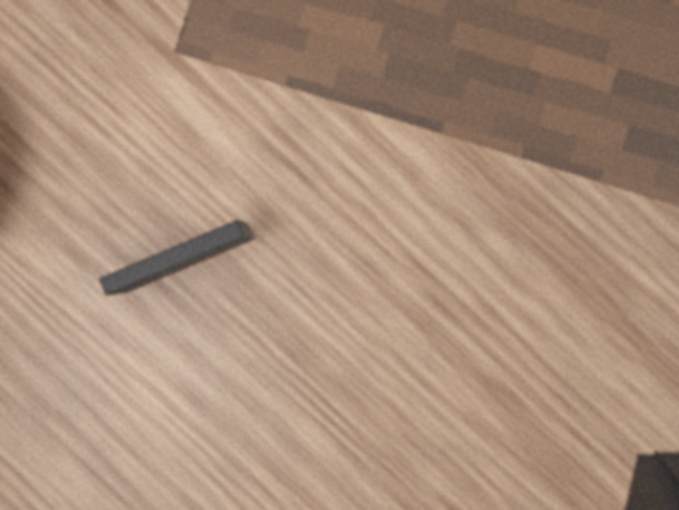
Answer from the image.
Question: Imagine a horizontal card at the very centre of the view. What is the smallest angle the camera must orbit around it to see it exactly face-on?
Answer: 1°

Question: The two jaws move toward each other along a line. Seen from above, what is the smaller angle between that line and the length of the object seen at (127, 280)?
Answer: 23°

